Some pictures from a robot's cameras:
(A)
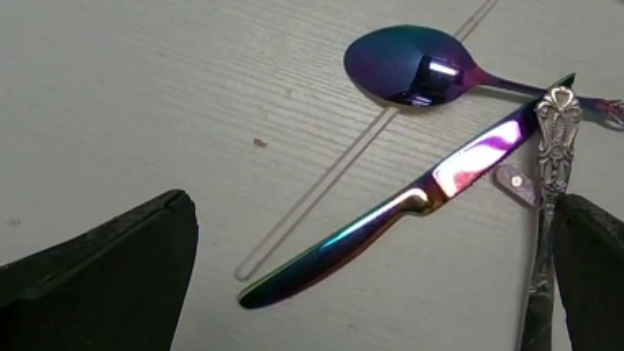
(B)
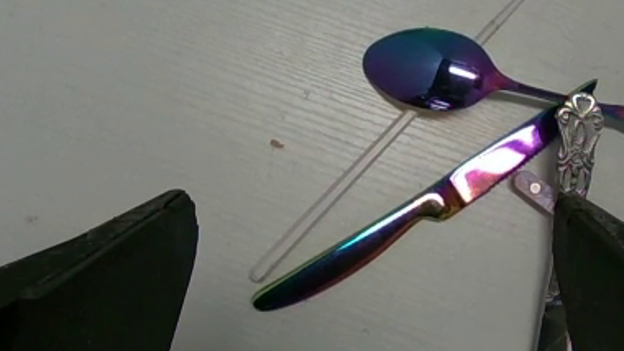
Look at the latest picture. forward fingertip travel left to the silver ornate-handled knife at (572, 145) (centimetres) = 14
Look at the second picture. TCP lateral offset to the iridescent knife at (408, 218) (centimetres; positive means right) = +1
